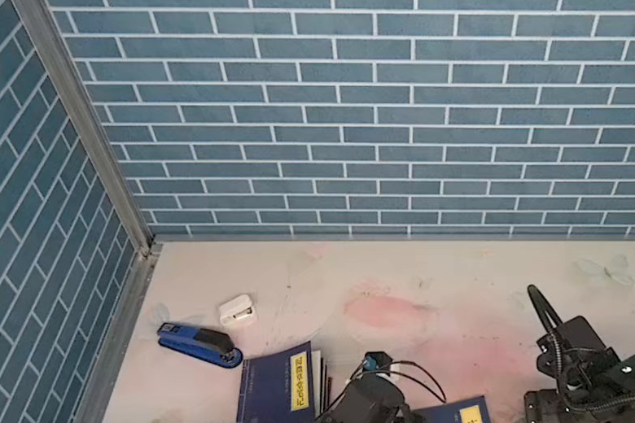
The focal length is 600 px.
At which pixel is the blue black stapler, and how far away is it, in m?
(214, 346), 1.020 m
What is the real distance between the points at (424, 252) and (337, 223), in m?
0.19
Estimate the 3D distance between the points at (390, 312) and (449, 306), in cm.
11.2
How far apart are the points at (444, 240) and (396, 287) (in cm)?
18.3
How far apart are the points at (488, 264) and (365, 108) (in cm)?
39.0
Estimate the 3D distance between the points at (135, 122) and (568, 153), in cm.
78.3
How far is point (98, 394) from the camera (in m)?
1.04
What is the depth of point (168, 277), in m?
1.18
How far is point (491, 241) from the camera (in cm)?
125.9
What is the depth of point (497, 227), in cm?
126.4
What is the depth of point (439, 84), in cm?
100.1
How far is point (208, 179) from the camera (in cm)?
115.8
